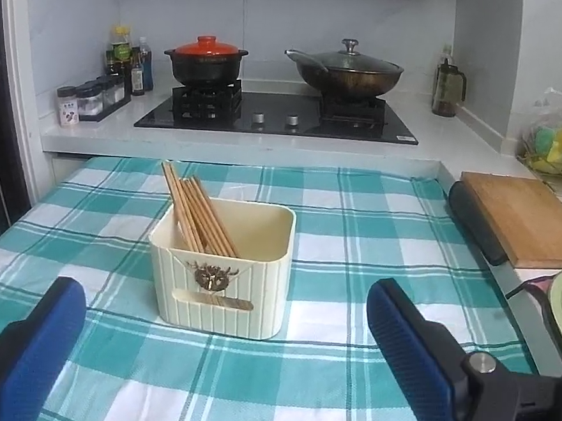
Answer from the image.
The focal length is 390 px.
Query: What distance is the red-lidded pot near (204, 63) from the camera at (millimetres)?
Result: 1084 millimetres
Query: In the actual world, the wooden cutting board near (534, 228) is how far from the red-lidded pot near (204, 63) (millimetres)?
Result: 911 millimetres
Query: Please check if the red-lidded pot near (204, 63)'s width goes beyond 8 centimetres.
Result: yes
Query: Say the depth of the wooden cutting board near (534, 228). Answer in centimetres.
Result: 49.7 centimetres
